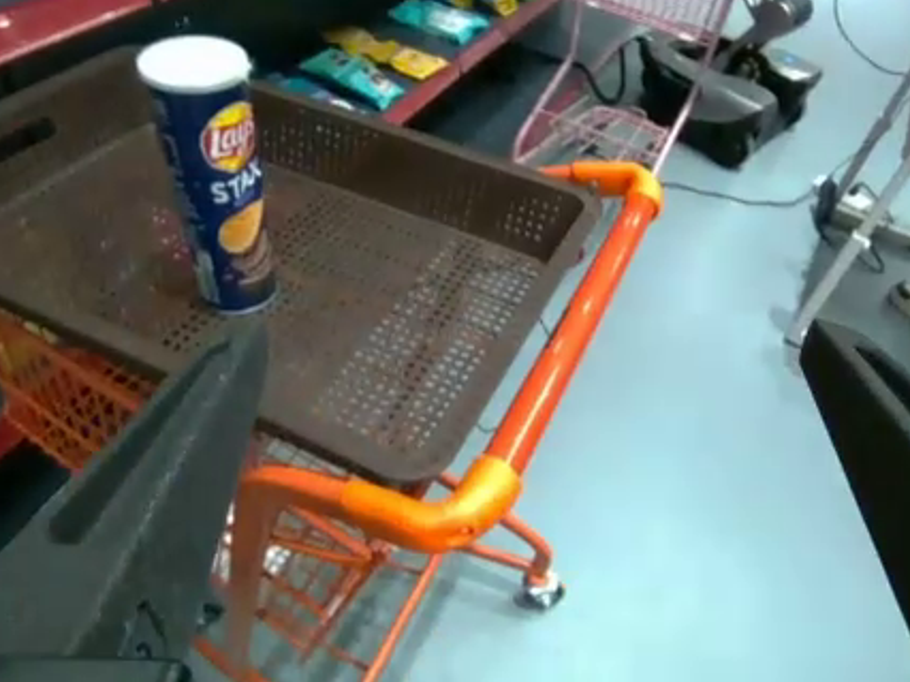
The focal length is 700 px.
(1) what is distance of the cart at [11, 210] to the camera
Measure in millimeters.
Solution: 639 mm
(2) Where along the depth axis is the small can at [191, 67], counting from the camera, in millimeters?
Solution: 458 mm
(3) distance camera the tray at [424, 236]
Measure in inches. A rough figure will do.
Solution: 28 in
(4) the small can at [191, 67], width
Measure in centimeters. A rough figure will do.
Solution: 6 cm
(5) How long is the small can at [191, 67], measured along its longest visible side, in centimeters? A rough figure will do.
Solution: 21 cm
